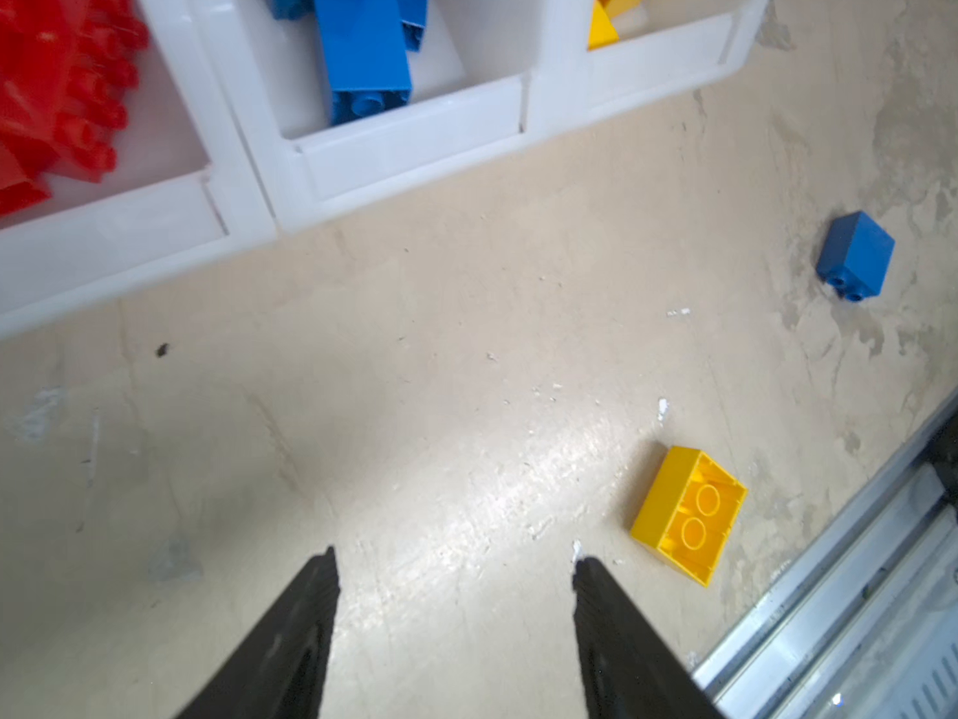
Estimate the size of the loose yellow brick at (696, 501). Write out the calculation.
True size ≈ 4.8 cm
Edges: (667, 561), (716, 462)
Apparent size = √((716 - 667)² + (561 - 462)²) = 110 px
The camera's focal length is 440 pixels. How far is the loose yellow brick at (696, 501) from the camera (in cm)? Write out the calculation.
Depth = focal length · true size / apparent size = 440 · 4.8 / 110 = 19.2 cm
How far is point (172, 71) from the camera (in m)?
0.114
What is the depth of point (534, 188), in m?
0.216
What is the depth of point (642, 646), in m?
0.069
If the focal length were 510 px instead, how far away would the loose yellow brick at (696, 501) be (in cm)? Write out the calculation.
Depth = focal length · true size / apparent size = 510 · 4.8 / 110 = 22.3 cm
